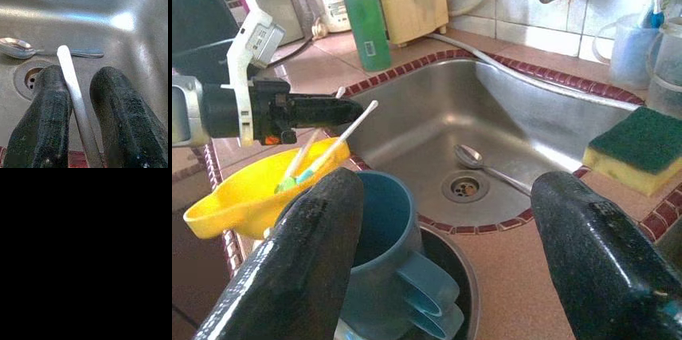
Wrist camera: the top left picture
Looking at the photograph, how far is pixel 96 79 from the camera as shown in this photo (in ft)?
0.311

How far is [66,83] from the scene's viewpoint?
0.301 ft

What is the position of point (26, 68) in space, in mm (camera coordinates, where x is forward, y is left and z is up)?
(379, 96, 26)

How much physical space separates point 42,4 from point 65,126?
0.392 metres

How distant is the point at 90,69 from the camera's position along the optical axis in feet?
1.315

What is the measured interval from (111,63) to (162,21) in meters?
0.110

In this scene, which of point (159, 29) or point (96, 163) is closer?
point (96, 163)

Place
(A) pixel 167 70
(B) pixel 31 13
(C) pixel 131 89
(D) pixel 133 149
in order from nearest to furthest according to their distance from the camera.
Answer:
(D) pixel 133 149
(C) pixel 131 89
(A) pixel 167 70
(B) pixel 31 13

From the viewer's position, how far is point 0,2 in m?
0.400

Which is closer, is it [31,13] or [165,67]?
[165,67]

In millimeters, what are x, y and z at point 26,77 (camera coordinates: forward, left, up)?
(374, 95, 11)

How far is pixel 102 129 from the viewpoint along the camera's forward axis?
8.4 cm

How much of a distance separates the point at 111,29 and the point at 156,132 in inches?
15.91

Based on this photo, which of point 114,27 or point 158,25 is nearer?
point 158,25

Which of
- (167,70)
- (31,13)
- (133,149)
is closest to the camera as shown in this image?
(133,149)

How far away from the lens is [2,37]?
1.307 feet

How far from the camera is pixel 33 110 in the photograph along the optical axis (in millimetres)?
71

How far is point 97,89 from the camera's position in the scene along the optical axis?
3.62 inches

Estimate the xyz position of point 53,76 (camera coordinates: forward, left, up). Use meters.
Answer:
(0.093, 0.012, 0.003)

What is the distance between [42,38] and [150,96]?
8.26 inches

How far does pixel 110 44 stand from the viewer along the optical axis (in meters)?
0.435

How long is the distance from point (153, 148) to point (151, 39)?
381mm

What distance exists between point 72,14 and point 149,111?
1.287ft
